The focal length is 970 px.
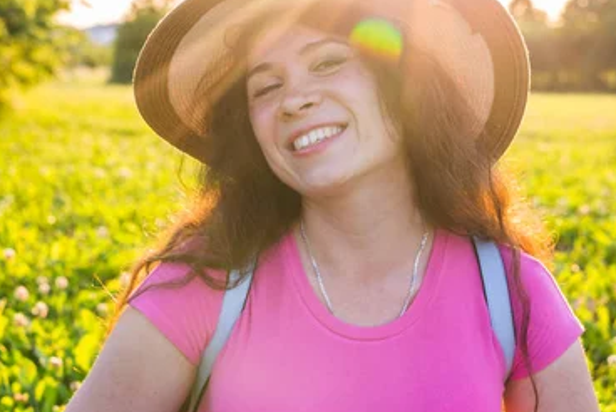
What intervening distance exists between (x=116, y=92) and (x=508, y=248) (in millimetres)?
44629

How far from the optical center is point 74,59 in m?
22.6

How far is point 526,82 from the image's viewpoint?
235cm

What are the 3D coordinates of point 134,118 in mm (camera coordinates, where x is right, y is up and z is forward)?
(-3980, 2018, 22387)

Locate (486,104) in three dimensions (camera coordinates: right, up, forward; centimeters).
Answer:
(44, 25, 243)

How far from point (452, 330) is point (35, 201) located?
5.98 metres

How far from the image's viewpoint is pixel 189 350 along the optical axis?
2098mm

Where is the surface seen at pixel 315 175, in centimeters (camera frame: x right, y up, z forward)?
(2, 7, 212)

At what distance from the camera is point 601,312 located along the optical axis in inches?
178

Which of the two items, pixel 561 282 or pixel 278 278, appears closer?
pixel 278 278

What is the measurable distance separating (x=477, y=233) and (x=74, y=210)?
17.1ft

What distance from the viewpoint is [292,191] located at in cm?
246

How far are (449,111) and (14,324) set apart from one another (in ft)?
8.50

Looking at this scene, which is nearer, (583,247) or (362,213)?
(362,213)

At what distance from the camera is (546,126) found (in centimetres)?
2208

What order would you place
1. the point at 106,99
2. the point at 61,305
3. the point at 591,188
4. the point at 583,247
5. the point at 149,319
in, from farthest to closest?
the point at 106,99, the point at 591,188, the point at 583,247, the point at 61,305, the point at 149,319

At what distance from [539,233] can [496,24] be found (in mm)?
553

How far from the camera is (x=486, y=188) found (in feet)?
7.63

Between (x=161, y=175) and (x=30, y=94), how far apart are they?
825 inches

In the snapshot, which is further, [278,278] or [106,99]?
[106,99]

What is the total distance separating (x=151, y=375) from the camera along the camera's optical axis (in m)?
2.08

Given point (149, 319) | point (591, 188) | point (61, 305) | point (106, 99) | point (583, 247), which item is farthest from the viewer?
point (106, 99)

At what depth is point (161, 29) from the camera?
90.1 inches
